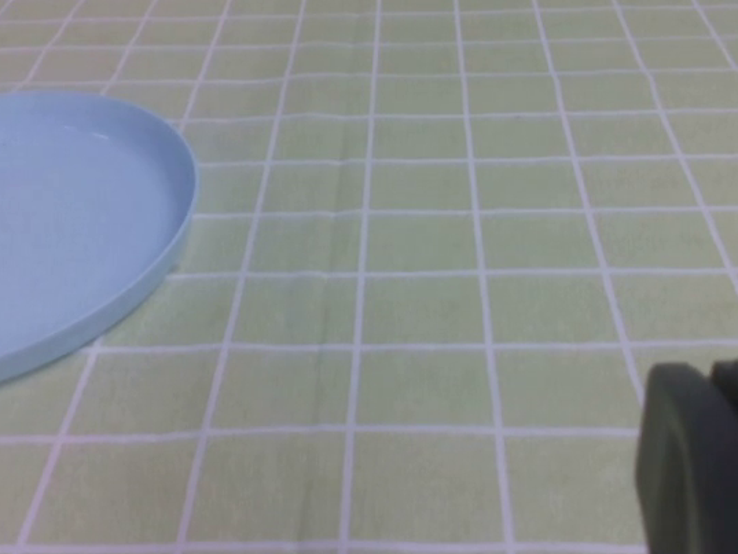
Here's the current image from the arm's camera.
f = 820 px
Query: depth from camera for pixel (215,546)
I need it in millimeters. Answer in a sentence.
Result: The distance between the camera and pixel (215,546) comes out to 238 mm.
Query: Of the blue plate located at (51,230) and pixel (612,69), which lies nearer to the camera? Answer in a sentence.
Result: Between the blue plate located at (51,230) and pixel (612,69), the one more in the foreground is the blue plate located at (51,230).
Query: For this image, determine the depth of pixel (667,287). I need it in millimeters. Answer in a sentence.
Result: Pixel (667,287) lies at roughly 310 mm from the camera.
